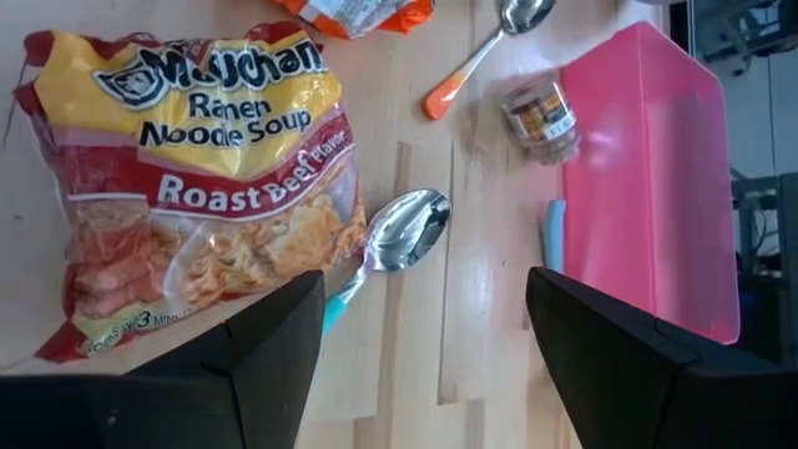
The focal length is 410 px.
Suppose the image is a map with north at the top. Is the jar north of the red Roast Beef ramen packet located at (200, 186)? Format: JSON
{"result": "yes"}
Were the jar exchanged with an item placed at the very middle of the picture, in which direction, right or left, would the item be carried? Format: JSON
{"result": "right"}
If the image is covered over from the top downward, is the jar hidden before the red Roast Beef ramen packet located at (200, 186)? Format: JSON
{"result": "yes"}
Would a depth camera at this viewpoint give the red Roast Beef ramen packet located at (200, 186) a lesser depth reading than the jar? Format: JSON
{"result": "yes"}
If the image is rotated 180 degrees, which side of the jar does the red Roast Beef ramen packet located at (200, 186) end up on: right or left? Format: JSON
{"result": "right"}
